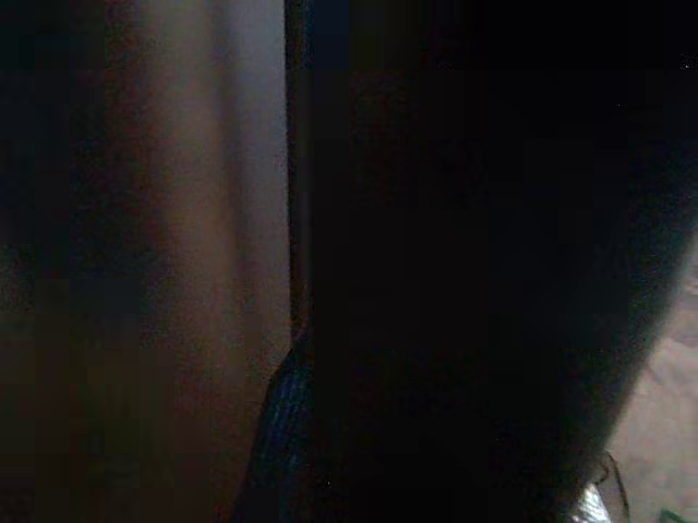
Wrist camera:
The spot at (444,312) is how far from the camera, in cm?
5.9cm

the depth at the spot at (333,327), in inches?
2.3in

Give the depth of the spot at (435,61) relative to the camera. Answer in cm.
5.0cm

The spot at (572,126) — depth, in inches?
2.1in

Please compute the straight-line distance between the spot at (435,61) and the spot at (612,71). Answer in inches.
0.8in

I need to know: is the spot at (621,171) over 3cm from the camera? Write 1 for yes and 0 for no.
1

